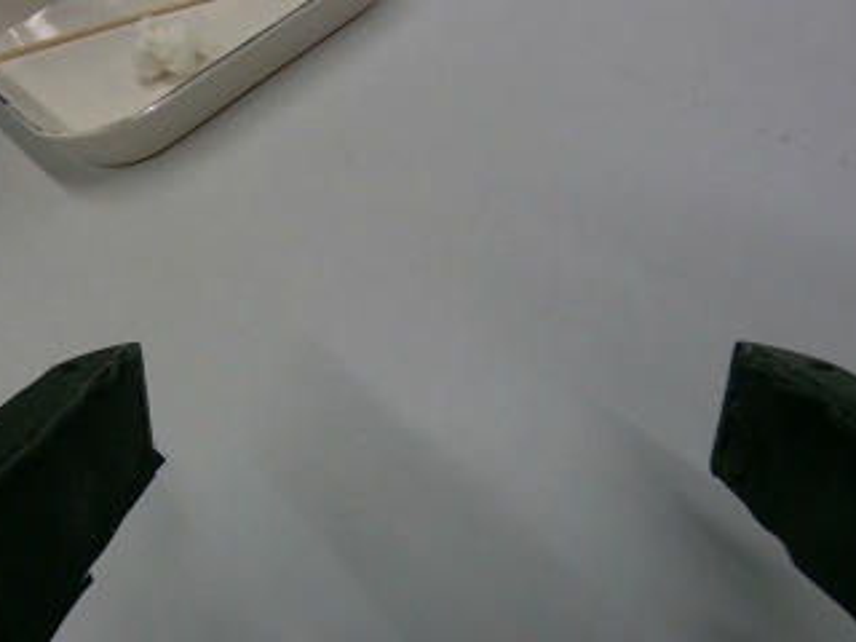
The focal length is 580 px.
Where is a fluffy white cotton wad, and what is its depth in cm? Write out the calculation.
Location: (167, 54)
Endpoints: (137, 48), (199, 48)
Span in the image = 199 − 137 = 62 px
Real span ≈ 2.1 cm
Distance from the camera = focal length × real span ÷ span in the image = 580 × 2.1 ÷ 62 = 19.6 cm
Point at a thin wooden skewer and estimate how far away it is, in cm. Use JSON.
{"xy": [17, 52], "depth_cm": 24.4}
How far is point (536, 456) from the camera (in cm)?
11.4
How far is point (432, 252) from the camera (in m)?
0.148
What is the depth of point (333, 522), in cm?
11.3
